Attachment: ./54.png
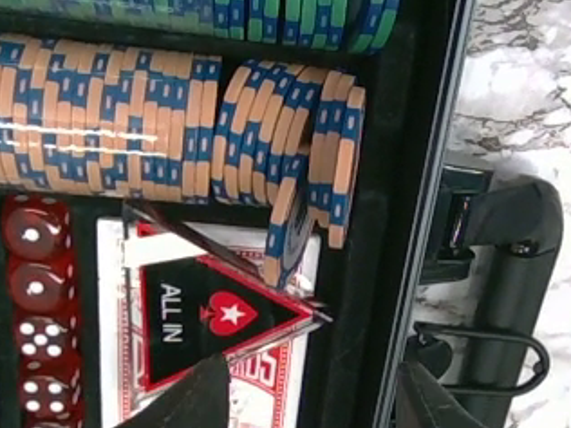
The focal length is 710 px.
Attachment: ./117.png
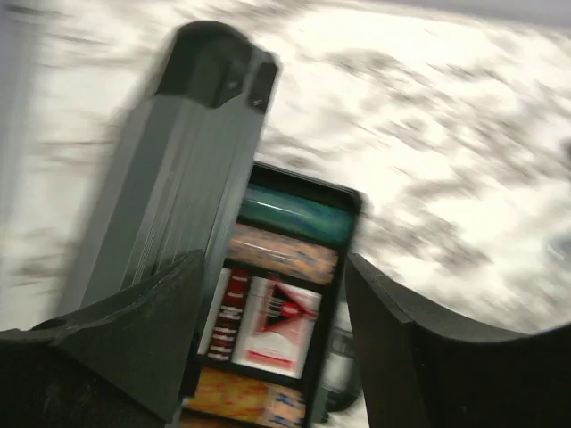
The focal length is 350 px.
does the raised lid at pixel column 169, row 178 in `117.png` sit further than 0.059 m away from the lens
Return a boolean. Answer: True
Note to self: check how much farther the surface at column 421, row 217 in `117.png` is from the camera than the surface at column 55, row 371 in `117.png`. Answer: 0.361 m
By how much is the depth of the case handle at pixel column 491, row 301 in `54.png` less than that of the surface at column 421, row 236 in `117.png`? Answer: 0.184 m
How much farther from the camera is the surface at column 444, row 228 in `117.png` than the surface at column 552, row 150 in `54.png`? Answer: 0.186 m
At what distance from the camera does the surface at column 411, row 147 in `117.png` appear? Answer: 0.424 m
